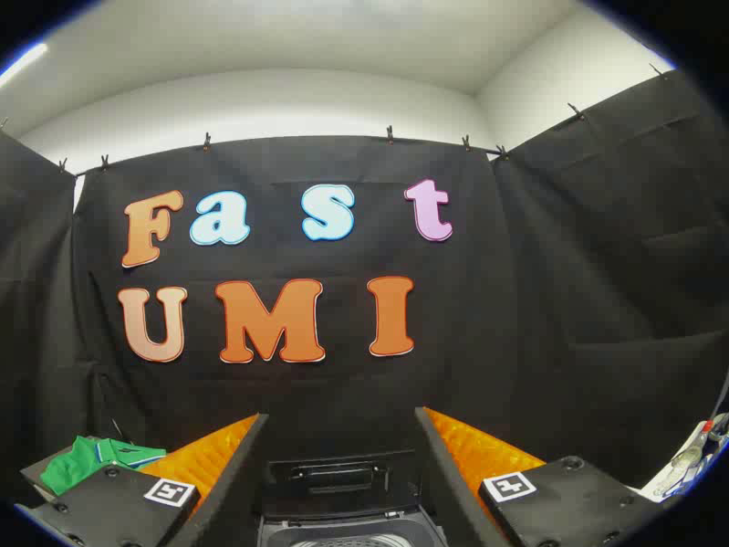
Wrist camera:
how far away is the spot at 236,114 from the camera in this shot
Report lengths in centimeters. Roughly 122.5 centimeters
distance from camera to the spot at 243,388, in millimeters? Roughly 915 millimeters
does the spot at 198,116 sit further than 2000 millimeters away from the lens No
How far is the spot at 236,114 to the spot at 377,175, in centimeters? Roughly 87.5 centimeters
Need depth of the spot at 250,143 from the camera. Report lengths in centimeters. Roughly 111.3 centimeters
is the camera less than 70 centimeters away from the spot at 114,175 No
